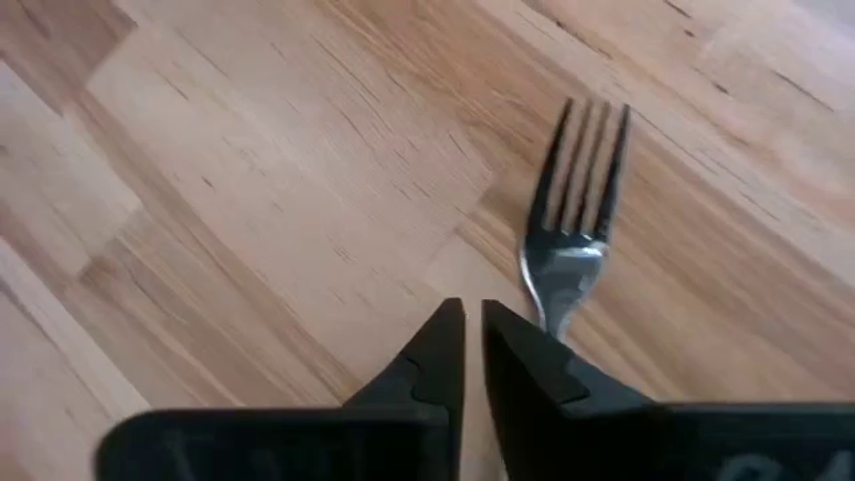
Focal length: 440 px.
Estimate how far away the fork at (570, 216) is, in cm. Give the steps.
True span ≈ 2.3 cm
Endpoints: (530, 208), (610, 225)
Span in the image = sqrt((610 - 530)^2 + (225 - 208)^2) = 82 px
Distance = focal length * true span / span in the image = 440 * 2.3 / 82 = 12.3 cm
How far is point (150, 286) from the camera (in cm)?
14.2
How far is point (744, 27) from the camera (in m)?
0.127
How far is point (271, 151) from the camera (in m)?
0.142
